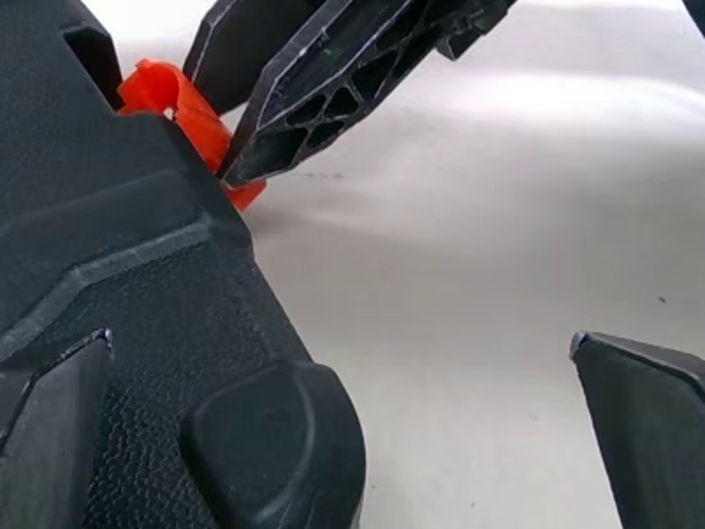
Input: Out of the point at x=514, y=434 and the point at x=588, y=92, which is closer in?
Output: The point at x=514, y=434 is nearer.
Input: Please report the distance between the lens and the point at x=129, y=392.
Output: The depth is 4.3 inches.
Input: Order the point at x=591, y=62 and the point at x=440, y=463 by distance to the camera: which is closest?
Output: That's the point at x=440, y=463.
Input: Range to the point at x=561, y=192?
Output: It's 8.9 inches away.
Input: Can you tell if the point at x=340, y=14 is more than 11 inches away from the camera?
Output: No
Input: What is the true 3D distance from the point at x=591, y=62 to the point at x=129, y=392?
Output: Roughly 9.4 inches.
